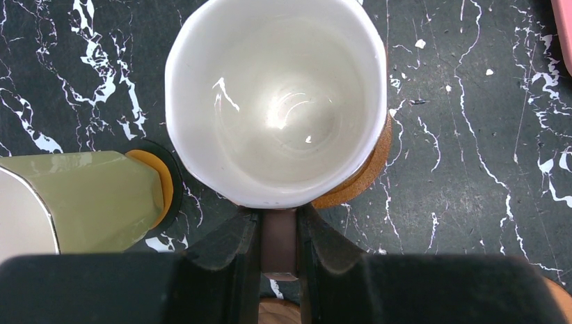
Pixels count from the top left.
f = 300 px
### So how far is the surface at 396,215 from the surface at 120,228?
about 190 millimeters

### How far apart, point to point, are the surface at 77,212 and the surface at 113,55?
about 153 millimeters

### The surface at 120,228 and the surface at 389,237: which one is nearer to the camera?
the surface at 120,228

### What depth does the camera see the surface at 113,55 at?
about 249 millimeters

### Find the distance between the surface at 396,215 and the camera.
about 223 millimeters

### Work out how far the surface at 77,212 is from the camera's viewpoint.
about 155 millimeters

